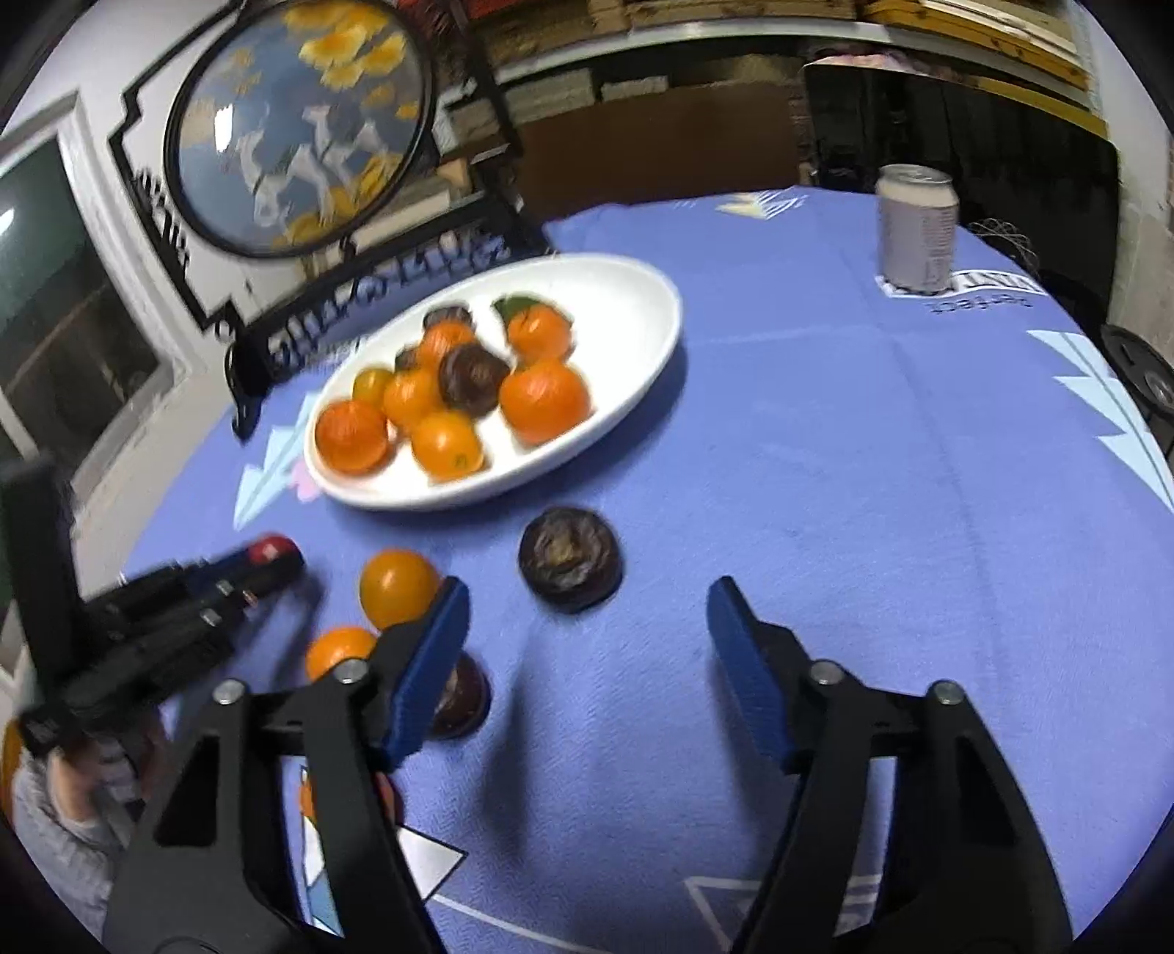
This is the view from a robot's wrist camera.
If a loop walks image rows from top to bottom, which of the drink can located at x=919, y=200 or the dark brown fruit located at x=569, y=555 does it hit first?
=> the drink can
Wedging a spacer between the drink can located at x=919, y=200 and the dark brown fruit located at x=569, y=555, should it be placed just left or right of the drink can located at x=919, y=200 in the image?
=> left
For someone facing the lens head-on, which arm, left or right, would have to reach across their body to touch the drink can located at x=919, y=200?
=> right
